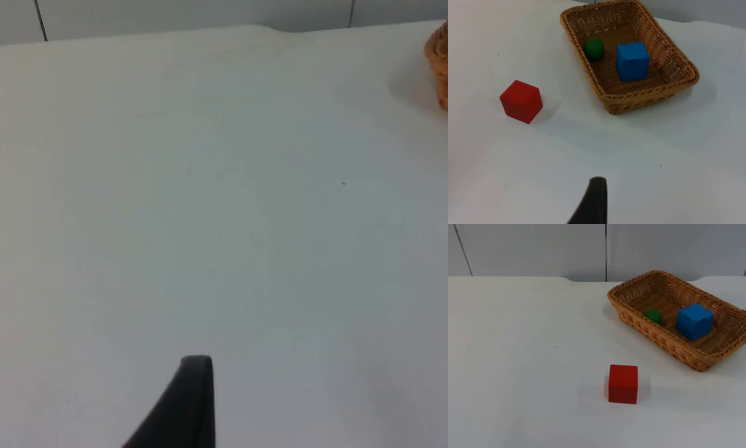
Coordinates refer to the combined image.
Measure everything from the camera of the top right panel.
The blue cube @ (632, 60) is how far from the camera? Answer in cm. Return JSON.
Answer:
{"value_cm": 51.0}
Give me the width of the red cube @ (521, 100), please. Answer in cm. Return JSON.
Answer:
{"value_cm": 7.3}
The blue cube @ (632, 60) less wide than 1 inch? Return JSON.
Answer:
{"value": false}
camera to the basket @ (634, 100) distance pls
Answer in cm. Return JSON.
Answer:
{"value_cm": 45.6}
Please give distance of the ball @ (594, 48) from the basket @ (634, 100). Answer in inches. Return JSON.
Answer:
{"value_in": 6.6}
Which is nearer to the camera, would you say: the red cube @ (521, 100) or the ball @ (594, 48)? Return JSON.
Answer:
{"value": "red cube"}
